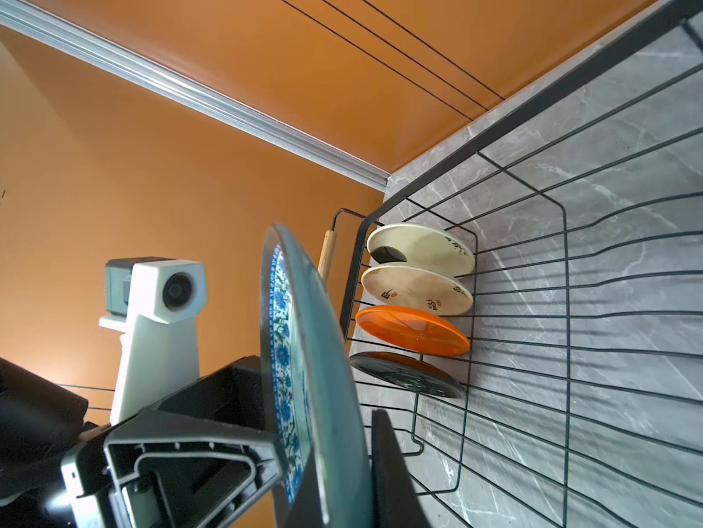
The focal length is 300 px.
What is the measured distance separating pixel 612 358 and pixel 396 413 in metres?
0.340

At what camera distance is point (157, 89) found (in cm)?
66.1

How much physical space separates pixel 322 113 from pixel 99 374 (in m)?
0.690

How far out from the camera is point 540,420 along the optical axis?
29.0cm

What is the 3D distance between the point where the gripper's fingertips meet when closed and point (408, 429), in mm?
430

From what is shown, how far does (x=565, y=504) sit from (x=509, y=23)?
1.646ft

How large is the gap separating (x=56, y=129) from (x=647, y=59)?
945 millimetres

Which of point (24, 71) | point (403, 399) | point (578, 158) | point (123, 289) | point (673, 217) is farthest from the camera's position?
point (24, 71)

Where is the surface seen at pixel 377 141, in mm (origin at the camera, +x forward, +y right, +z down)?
(708, 64, -280)

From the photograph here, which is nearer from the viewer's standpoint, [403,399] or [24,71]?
[403,399]

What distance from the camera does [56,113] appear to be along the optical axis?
60.5 centimetres

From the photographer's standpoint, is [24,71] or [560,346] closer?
[560,346]

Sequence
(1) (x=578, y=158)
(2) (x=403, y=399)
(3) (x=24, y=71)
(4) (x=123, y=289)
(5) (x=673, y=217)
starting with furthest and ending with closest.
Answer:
(3) (x=24, y=71) → (2) (x=403, y=399) → (1) (x=578, y=158) → (5) (x=673, y=217) → (4) (x=123, y=289)

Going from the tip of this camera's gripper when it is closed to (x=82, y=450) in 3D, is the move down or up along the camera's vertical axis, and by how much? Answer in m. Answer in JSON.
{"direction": "down", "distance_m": 0.031}

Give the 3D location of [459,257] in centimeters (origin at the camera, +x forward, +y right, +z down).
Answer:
(38.0, 14.1, -0.9)

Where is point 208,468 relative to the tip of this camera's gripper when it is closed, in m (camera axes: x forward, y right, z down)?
(0.063, -0.076, 0.051)

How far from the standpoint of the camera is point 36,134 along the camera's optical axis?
1.947 feet

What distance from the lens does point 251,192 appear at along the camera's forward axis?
2.427 ft

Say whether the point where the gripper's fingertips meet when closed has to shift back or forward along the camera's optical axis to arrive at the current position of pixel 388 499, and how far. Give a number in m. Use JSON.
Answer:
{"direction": "back", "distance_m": 0.033}

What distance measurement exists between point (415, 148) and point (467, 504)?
629 mm

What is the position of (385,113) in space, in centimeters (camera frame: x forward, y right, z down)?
(60.5, 7.2, -29.3)

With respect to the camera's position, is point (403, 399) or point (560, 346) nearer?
point (560, 346)

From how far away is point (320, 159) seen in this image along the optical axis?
79.9 cm

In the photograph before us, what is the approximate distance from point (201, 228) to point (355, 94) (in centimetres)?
44.2

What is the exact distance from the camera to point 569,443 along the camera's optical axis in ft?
0.862

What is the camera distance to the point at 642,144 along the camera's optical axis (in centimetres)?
26.4

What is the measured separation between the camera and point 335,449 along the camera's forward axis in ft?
0.215
